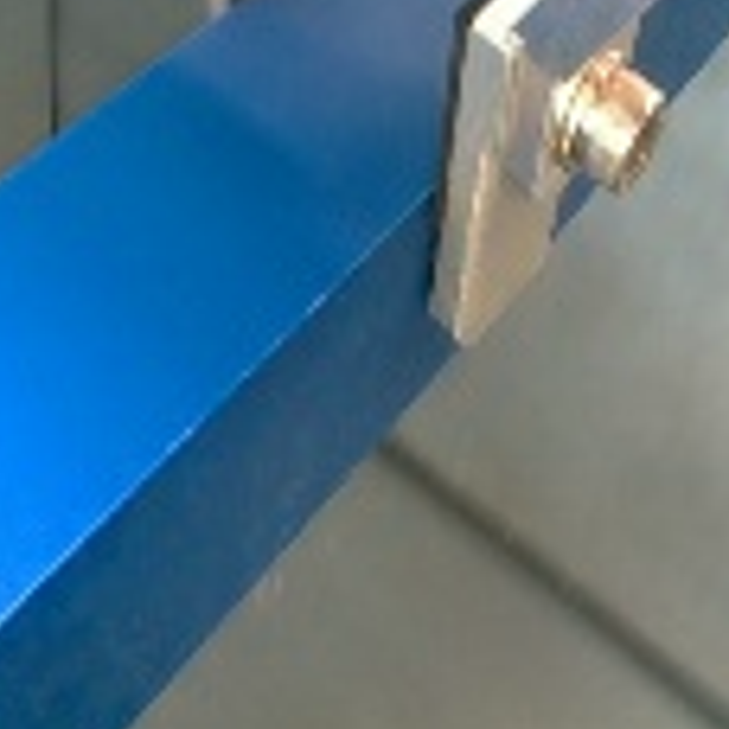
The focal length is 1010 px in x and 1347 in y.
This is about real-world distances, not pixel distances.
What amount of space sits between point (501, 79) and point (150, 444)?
53 mm

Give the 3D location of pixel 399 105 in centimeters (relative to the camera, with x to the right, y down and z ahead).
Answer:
(0.5, -2.8, 14.7)

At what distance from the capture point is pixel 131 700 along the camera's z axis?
5.41 inches

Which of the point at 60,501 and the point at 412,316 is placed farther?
the point at 412,316

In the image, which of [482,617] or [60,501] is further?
[482,617]

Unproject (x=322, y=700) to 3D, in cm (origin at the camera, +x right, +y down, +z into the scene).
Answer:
(-1.5, 9.0, 35.8)

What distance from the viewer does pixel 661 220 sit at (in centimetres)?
36.6

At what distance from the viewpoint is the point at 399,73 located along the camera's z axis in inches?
5.92

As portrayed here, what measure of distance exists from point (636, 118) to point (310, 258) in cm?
4.2

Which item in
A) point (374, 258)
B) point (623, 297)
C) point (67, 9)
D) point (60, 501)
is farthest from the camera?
point (67, 9)

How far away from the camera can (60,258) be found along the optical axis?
12.8 cm

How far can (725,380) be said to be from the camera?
0.363 metres

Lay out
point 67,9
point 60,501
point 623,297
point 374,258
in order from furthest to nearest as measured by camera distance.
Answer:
1. point 67,9
2. point 623,297
3. point 374,258
4. point 60,501

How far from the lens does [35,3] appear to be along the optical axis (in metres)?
0.459

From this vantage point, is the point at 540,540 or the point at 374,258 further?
the point at 540,540

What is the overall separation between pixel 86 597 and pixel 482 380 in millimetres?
292

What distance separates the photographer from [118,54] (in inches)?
17.93

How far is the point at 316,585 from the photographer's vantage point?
378 millimetres

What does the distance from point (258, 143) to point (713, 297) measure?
261mm

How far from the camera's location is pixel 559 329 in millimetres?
382

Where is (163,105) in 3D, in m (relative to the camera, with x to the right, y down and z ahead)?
(-0.029, -0.028, 0.144)

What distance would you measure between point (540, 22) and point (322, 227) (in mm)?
34

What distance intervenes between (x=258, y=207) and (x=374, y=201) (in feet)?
0.051
